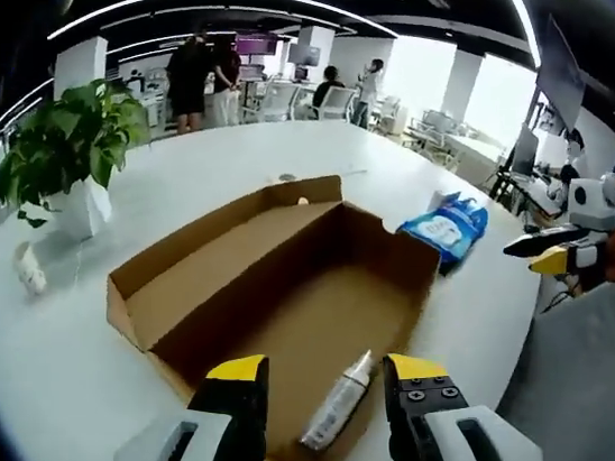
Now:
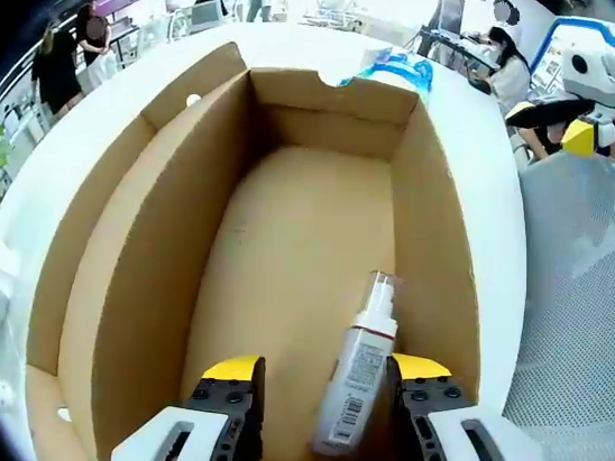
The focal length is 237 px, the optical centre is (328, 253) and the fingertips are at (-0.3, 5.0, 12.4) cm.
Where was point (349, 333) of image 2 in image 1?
[340, 379]
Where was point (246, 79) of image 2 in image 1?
[338, 208]
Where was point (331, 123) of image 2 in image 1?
[384, 255]
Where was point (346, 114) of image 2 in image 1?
[394, 253]
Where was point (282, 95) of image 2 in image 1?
[357, 226]
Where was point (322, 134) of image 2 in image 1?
[376, 260]
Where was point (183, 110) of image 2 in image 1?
[294, 205]
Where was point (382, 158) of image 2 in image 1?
[410, 290]
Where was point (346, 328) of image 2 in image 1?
[339, 375]
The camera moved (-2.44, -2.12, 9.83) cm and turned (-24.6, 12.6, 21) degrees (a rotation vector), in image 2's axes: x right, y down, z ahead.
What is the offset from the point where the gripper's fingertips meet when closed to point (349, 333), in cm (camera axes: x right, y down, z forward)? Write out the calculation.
Same point in image 1: (340, 379)
Lens distortion: too large to triangulate
Depth: about 12.6 cm
Right of the camera: about 1.2 cm
Down from the camera: about 4.4 cm
From the fingertips = (right, down, depth) - fingertips = (1.2, 4.4, 12.6) - (-0.3, 5.0, 12.4) = (1.5, -0.6, 0.2) cm
Between the fingers? yes
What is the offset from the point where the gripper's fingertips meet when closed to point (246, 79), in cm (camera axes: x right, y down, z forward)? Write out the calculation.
Same point in image 1: (338, 208)
Lens distortion: too large to triangulate
Depth: about 15.2 cm
Right of the camera: about -7.0 cm
Down from the camera: about -14.9 cm
From the fingertips = (right, down, depth) - fingertips = (-7.0, -14.9, 15.2) - (-0.3, 5.0, 12.4) = (-6.7, -19.9, 2.8) cm
Between the fingers? no
